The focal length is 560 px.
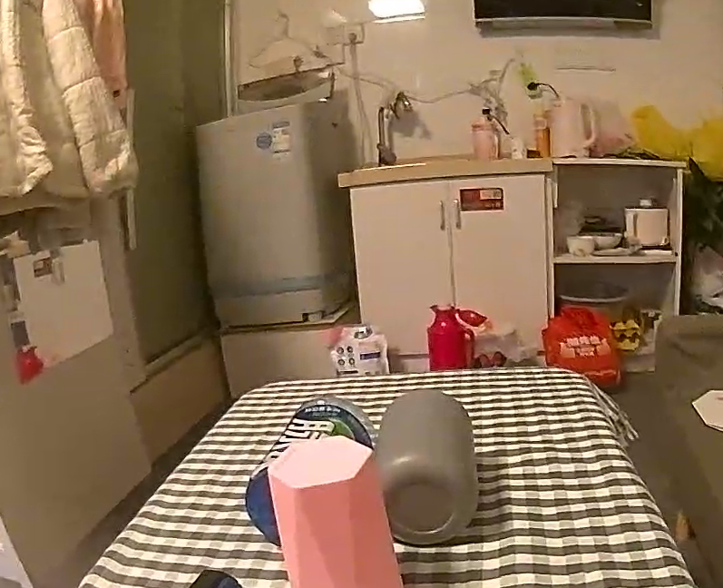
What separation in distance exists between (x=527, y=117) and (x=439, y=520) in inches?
85.22

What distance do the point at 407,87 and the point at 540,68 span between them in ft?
1.822

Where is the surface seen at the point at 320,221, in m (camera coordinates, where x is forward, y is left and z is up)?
(2.021, 0.152, 0.262)

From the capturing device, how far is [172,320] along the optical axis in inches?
77.61

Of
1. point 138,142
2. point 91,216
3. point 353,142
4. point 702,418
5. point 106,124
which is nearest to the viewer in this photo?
point 702,418

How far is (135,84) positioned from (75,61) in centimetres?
68.9

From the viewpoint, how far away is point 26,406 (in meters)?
1.190

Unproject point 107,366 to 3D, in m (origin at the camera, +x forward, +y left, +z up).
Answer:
(1.530, 0.758, -0.171)

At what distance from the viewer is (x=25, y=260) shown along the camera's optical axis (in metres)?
1.241

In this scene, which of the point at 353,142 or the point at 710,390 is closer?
the point at 710,390

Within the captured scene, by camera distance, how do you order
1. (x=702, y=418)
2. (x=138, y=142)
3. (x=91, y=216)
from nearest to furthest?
(x=702, y=418) → (x=91, y=216) → (x=138, y=142)

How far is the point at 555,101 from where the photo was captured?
7.046ft

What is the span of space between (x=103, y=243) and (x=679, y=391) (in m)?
1.579

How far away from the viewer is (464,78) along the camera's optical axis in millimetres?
2234

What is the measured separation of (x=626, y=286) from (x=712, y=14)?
132.6 centimetres

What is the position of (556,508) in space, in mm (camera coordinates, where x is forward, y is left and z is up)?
(340, -130, -143)

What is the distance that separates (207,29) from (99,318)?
4.649 ft

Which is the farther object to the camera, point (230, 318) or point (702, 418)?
point (230, 318)

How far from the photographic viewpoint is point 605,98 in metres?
2.088

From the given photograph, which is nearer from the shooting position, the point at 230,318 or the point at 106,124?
the point at 106,124

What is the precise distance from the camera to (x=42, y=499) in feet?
3.854

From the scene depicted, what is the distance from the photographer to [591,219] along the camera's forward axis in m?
1.996

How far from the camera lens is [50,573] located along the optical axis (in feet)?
3.706
